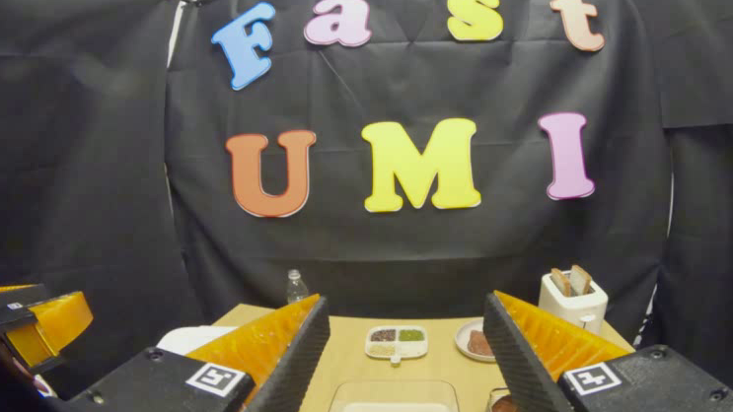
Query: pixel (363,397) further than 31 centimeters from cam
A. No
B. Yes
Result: B
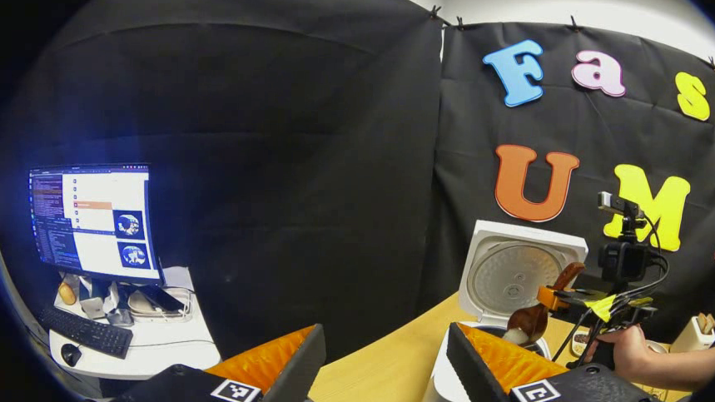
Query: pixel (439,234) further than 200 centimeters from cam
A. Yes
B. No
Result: B
